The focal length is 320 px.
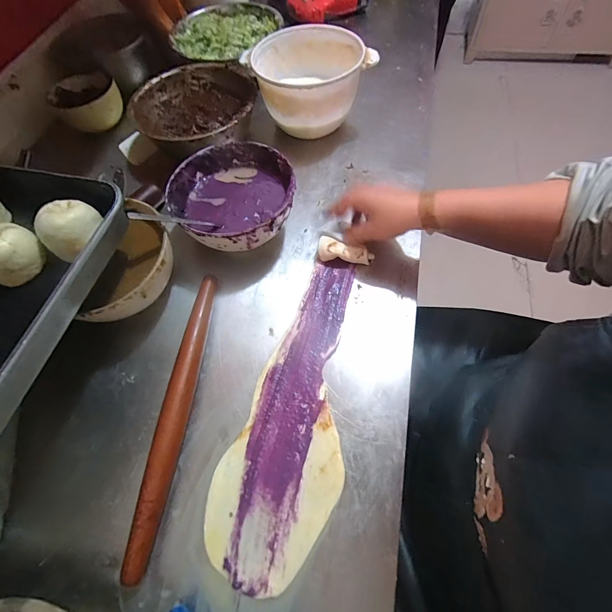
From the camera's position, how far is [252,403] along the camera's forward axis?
392mm

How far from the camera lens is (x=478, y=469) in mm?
256

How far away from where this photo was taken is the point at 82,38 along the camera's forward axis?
684 mm

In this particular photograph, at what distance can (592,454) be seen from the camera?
0.573 ft

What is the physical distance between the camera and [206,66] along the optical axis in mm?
629

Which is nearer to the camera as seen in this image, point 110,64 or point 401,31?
point 110,64

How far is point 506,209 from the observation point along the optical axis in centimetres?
34.7

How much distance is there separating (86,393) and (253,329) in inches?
8.69

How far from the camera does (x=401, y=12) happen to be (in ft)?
2.720

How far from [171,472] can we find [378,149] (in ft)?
1.966

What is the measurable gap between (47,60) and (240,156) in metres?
0.542

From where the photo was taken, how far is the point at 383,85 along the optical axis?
0.715 m

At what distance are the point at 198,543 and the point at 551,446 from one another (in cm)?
33.6

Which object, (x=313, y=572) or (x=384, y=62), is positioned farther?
(x=384, y=62)

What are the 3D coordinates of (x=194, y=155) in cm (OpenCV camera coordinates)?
(-16.7, -22.5, 48.1)

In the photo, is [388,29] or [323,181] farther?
[388,29]

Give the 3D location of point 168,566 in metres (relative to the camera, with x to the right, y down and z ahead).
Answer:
(-0.140, 0.265, 0.327)

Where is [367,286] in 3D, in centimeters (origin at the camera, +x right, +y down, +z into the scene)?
(8.8, -2.8, 46.2)

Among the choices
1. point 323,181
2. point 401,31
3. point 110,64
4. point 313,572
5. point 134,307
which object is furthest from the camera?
point 401,31

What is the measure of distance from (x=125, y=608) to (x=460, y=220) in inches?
20.94

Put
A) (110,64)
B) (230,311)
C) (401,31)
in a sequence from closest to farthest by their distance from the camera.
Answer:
(230,311)
(110,64)
(401,31)

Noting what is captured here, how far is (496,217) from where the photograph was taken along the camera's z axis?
0.355m

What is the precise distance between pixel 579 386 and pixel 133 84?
38.49 inches
